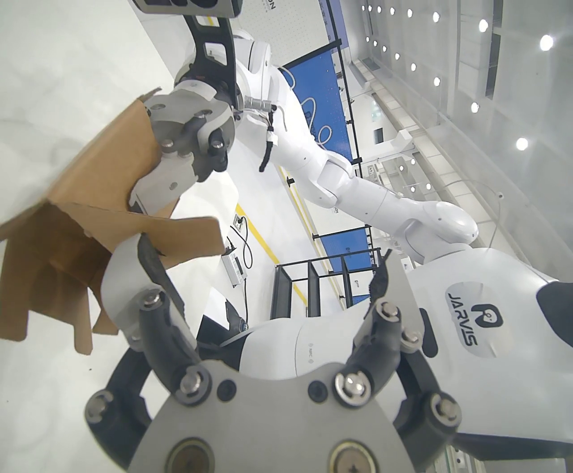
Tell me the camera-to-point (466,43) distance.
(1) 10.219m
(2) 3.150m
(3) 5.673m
2
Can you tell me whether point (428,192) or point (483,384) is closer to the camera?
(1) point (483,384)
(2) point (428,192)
1
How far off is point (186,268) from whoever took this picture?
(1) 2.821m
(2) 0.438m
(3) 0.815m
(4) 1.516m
2
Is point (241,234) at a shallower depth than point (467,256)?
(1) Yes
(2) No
2
